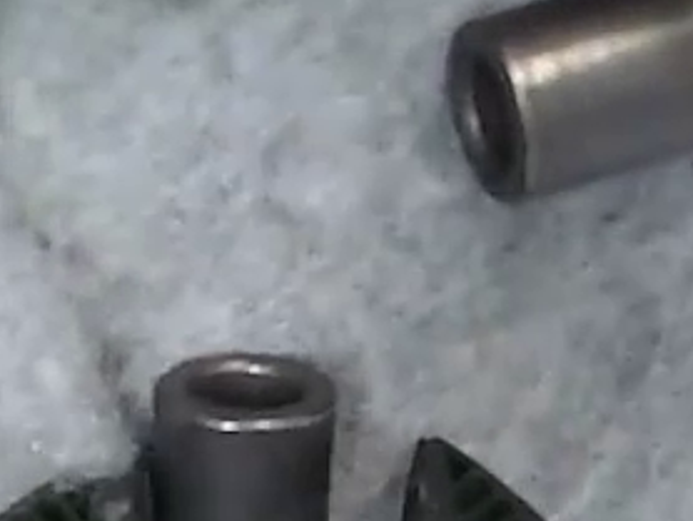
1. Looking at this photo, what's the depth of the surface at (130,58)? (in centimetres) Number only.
11.0
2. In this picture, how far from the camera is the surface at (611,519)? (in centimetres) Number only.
14.0
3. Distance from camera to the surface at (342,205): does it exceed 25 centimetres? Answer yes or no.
no
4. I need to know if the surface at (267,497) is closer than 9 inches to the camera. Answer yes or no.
yes
